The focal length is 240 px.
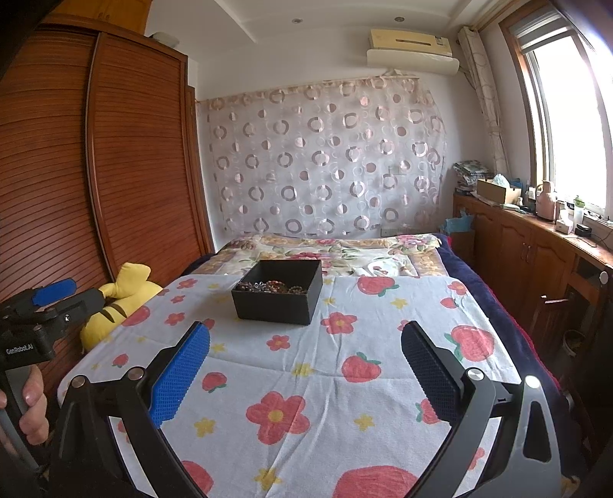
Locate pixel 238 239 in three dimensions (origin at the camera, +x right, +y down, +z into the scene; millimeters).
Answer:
(-455, -125, 1570)

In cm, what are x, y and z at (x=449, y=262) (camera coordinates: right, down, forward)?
(74.6, 2.2, 106.5)

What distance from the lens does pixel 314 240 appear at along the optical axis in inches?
61.90

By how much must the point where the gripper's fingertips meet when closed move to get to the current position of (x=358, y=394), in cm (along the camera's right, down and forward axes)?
(5.8, 11.6, 9.9)

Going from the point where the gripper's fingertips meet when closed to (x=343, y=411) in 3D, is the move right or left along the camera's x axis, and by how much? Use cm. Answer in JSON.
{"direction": "right", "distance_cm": 3.9}

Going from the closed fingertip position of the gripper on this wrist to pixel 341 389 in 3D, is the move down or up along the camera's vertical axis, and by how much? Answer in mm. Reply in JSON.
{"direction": "down", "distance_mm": 114}

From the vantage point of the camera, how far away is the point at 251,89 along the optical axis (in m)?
1.830

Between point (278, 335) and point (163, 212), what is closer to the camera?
point (278, 335)

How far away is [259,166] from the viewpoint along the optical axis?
2107mm

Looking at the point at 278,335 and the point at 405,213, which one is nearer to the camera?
the point at 278,335

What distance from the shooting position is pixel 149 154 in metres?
0.909

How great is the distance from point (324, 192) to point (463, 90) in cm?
183.6

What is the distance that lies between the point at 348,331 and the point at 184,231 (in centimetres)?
123.0

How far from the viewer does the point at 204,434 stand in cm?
18.3

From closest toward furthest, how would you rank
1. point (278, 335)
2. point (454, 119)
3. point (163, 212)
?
point (278, 335), point (163, 212), point (454, 119)

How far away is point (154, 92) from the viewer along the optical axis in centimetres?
82.9

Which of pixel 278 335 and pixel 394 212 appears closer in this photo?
pixel 278 335

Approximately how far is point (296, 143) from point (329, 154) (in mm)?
322

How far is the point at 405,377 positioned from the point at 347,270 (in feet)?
2.940

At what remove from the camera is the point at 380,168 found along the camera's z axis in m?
1.951

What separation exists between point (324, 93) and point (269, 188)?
1.064m

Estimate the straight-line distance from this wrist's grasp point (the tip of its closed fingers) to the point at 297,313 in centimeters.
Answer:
23.0

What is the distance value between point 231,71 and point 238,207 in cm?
149.6

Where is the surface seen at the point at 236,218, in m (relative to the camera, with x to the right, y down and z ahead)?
(-0.711, -0.406, 2.349)

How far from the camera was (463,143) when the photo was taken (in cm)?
169.0

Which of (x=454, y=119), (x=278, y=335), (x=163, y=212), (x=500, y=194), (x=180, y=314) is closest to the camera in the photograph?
(x=278, y=335)

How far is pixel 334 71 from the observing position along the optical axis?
1.665 m
